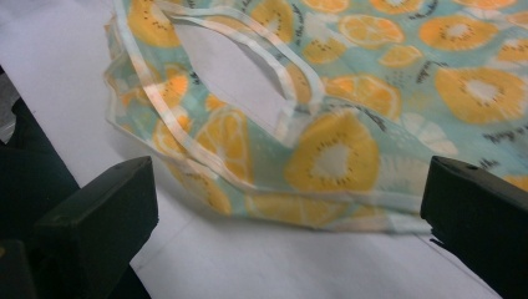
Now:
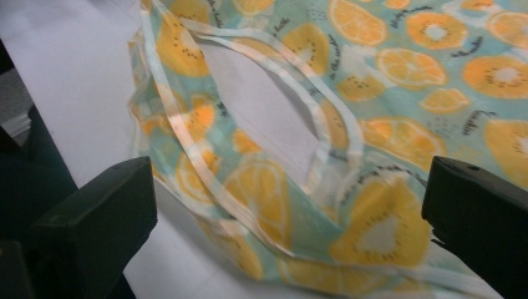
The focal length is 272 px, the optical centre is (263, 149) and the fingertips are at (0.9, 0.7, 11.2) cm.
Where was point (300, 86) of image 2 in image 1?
[267, 53]
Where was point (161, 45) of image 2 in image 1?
[132, 19]
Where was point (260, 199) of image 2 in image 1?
[226, 142]
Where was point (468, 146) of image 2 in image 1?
[420, 92]
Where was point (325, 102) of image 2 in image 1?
[290, 65]
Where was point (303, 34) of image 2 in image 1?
[269, 6]
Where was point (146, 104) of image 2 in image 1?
[123, 80]
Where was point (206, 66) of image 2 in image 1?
[176, 38]
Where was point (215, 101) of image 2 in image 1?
[188, 71]
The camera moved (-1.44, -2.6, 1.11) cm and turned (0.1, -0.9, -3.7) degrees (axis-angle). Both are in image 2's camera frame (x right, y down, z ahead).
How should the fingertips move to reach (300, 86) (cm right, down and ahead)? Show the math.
Match in image 1: (267, 53)
Lens distortion: small
Corrected for the turn = (267, 53) rotated by (-0.1, 0.9, 3.7) degrees = (277, 54)
Parallax in y = 54 - 86 = -32 px
Pixels from centre = 54 - 149 = -95 px
Depth = (focal length × move down - pixels from centre × move ahead) / parallax = (272 × (-2.6) - (-95) × 1.11) / (-32) = (-707.2 - (-105.45)) / (-32) = -601.75 / (-32) = 18.8 cm
Right of the camera = (x - centre x) × depth / focal length = (300 - 263) × 18.8 / 272 = 2.6 cm
Down from the camera = (y - centre y) × depth / focal length = (86 - 149) × 18.8 / 272 = -4.4 cm
From the fingertips = (right, down, depth) - fingertips = (2.6, -4.4, 18.8) - (0.9, 0.7, 11.2) = (1.7, -5.1, 7.6) cm
Would closing now pinch that exact spot? no
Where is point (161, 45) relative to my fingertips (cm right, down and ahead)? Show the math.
Match in image 1: (132, 19)
Lens distortion: small
Corrected for the turn = (132, 19) rotated by (-0.1, 0.9, 3.7) degrees = (146, 13)
Parallax in y = 13 - 45 = -32 px
Pixels from centre = 13 - 149 = -136 px
Depth = (focal length × move down - pixels from centre × move ahead) / parallax = (272 × (-2.6) - (-136) × 1.11) / (-32) = (-707.2 - (-150.96)) / (-32) = -556.24 / (-32) = 17.4 cm
Right of the camera = (x - centre x) × depth / focal length = (161 - 263) × 17.4 / 272 = -6.5 cm
Down from the camera = (y - centre y) × depth / focal length = (45 - 149) × 17.4 / 272 = -6.7 cm
From the fingertips = (right, down, depth) - fingertips = (-6.5, -6.7, 17.4) - (0.9, 0.7, 11.2) = (-7.4, -7.4, 6.2) cm
Would closing now pinch that exact spot? no
